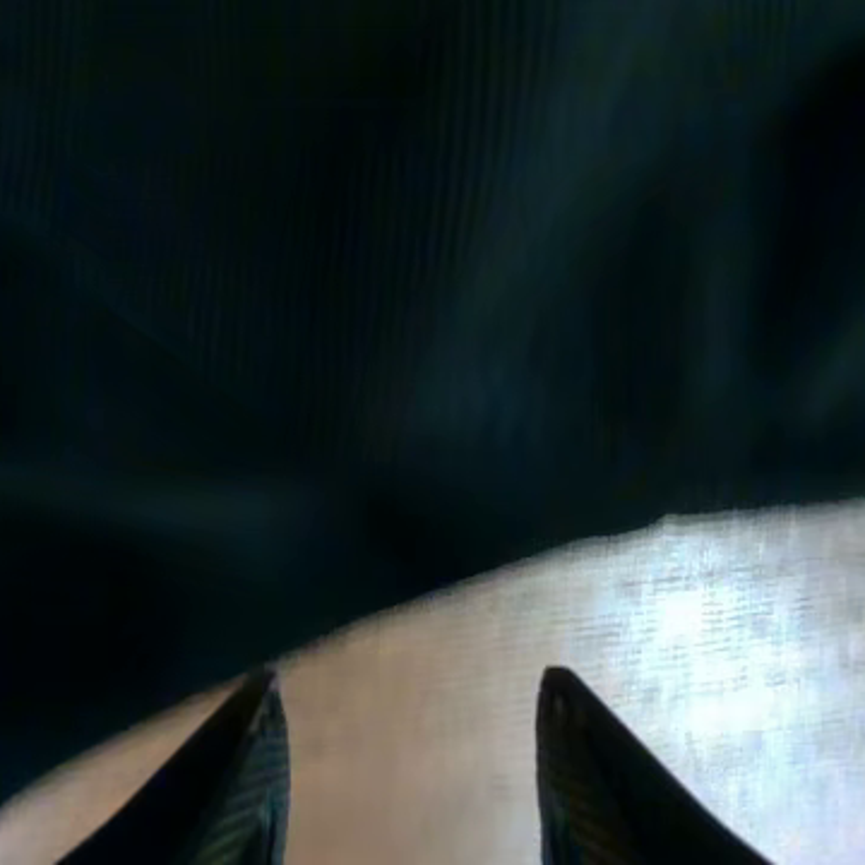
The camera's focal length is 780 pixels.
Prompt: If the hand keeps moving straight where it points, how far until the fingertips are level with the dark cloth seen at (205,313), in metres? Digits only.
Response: 0.03

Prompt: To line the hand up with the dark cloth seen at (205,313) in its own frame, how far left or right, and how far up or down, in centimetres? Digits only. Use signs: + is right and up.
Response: (-3, 4)

